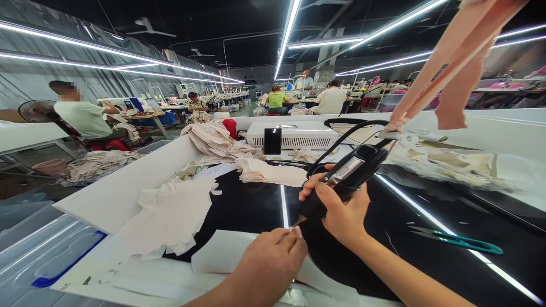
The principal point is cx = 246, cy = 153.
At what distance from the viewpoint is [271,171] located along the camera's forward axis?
1.333 ft

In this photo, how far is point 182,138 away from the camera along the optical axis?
55.9cm

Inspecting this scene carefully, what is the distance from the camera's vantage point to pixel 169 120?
2703mm

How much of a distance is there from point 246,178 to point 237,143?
0.266 meters

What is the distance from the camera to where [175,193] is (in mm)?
375

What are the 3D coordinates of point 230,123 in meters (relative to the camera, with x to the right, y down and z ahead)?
(-0.085, -0.211, 0.695)

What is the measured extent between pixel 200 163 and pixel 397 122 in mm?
553

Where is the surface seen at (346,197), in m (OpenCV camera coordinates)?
(0.137, 0.080, 0.180)

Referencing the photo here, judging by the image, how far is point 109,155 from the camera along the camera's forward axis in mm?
1290

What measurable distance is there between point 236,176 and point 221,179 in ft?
0.183

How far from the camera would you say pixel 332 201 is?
6.23 inches

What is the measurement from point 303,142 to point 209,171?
458 millimetres

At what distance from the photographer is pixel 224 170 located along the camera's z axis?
49.1 cm

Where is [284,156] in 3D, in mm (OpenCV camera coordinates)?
(166, 17, 577)

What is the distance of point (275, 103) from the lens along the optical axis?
108.00 inches

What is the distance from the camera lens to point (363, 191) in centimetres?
17.9
